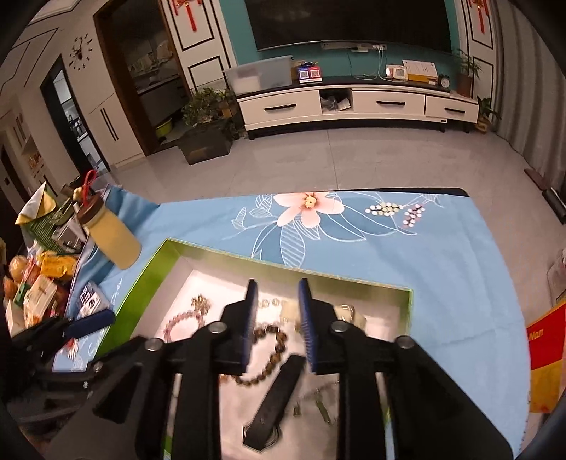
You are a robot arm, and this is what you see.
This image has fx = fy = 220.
Which is at a greater distance from the camera, the spot at pixel column 245, row 166 or the box at column 149, row 272? Answer: The spot at pixel column 245, row 166.
Which is at a greater distance from the camera, the spot at pixel column 272, row 105 or the spot at pixel column 458, row 215? Answer: The spot at pixel column 272, row 105.
Which is at a greater distance from the camera, the spot at pixel column 200, row 316 or the spot at pixel column 224, row 388? Answer: The spot at pixel column 200, row 316.
Estimate the real-world distance between the spot at pixel column 245, row 166 and the box at column 149, row 272. Roughly is fine. Answer: 125 cm.
Distance of the spot at pixel column 456, row 282 from the lens? Roughly is fine. Answer: 20 cm.
I'd like to know the distance between the spot at pixel column 456, row 282 and the spot at pixel column 272, row 105. Roughly is fine. Answer: 157 cm.
What's the distance from my viewpoint to the spot at pixel column 418, row 320? Roughly is fine. Answer: 19 cm.
